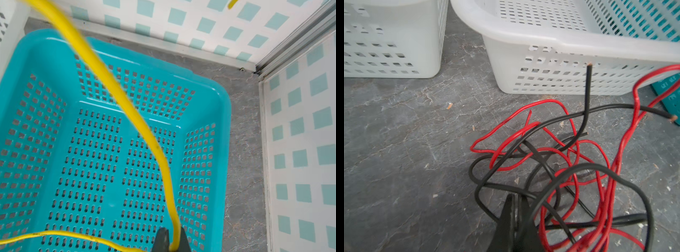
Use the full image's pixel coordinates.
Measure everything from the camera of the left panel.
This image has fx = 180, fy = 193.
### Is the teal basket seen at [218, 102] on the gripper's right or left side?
right

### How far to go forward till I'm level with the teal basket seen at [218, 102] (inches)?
~7.5 inches

